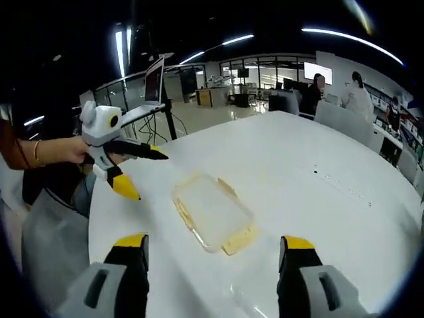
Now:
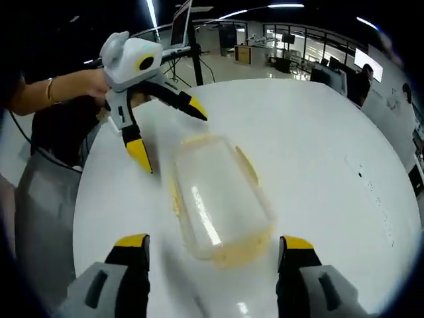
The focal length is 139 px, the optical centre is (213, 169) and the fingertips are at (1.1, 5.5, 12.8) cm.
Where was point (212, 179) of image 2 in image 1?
[205, 202]
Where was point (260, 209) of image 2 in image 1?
[242, 213]
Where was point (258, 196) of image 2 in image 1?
[239, 206]
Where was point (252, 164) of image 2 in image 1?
[231, 186]
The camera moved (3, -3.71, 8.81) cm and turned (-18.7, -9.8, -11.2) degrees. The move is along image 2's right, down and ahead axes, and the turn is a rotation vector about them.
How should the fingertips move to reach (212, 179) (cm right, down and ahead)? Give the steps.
In image 1: (205, 202)
Lens distortion: too large to triangulate
Estimated depth ≈ 19.2 cm
Right of the camera = (x - centre x) · depth / focal length = (212 - 213) · 19.2 / 139 = -0.1 cm
Down from the camera = (y - centre y) · depth / focal length = (179 - 169) · 19.2 / 139 = 1.4 cm
From the fingertips = (right, down, depth) - fingertips = (-0.1, 1.4, 19.2) - (1.1, 5.5, 12.8) = (-1.2, -4.1, 6.4) cm
Between the fingers? no
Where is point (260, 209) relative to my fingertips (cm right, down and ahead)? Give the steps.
In image 1: (242, 213)
Lens distortion: small
Corrected for the turn = (242, 213) rotated by (18.7, 9.8, 11.2) degrees = (261, 174)
Shift in y = 174 - 209 = -35 px
Pixels from centre = 174 - 169 = 5 px
Depth = (focal length · move down - pixels from centre · move ahead) / shift = (139 · (-3.71) - 5 · 8.81) / (-35) = (-515.69 - 44.05) / (-35) = -559.74 / (-35) = 16.0 cm
Right of the camera ≈ 5.8 cm
Down from the camera ≈ 4.9 cm
From the fingertips = (right, down, depth) - fingertips = (5.8, 4.9, 16.0) - (1.1, 5.5, 12.8) = (4.7, -0.6, 3.2) cm
Between the fingers? no
